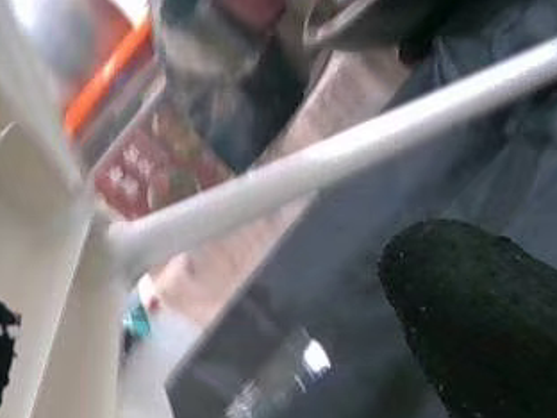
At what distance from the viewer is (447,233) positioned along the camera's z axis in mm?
103

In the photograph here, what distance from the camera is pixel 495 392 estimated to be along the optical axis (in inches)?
3.20

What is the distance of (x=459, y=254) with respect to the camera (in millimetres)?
93

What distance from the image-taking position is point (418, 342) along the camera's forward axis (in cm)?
10.3

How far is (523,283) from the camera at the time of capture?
82 mm
